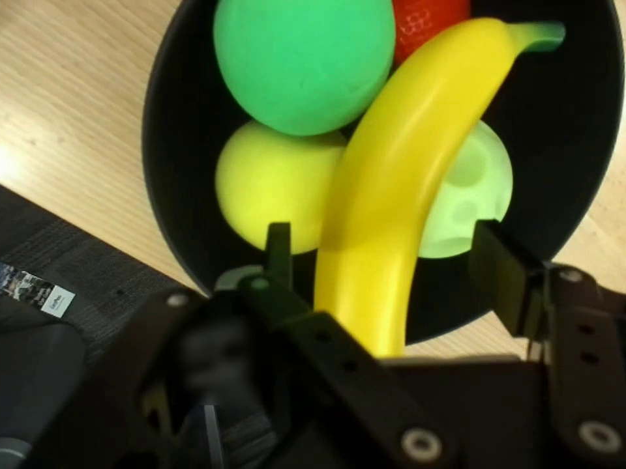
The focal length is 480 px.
Judging by eye, the point at column 553, row 310 is 10.0 cm from the camera.
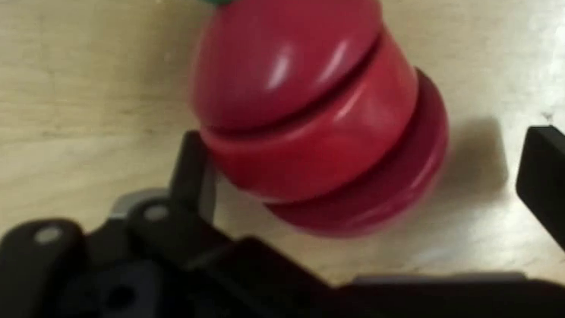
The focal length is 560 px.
Judging by eye, the red toy vegetable at column 297, row 77 is 11.6 cm from the camera.
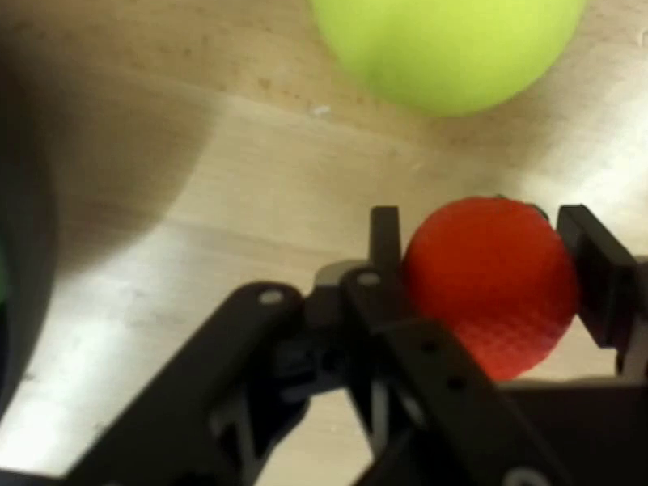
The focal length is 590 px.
Judging by eye, the red fruit at column 489, row 293 is 12.6 cm from the camera.
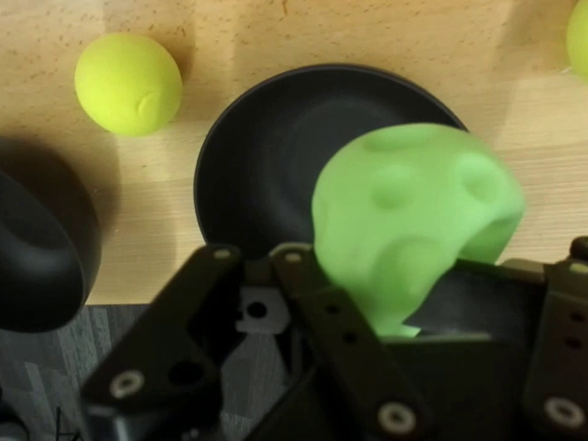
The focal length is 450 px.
Judging by eye, the black bowl at column 258, row 166 is 30.4 cm from the camera.
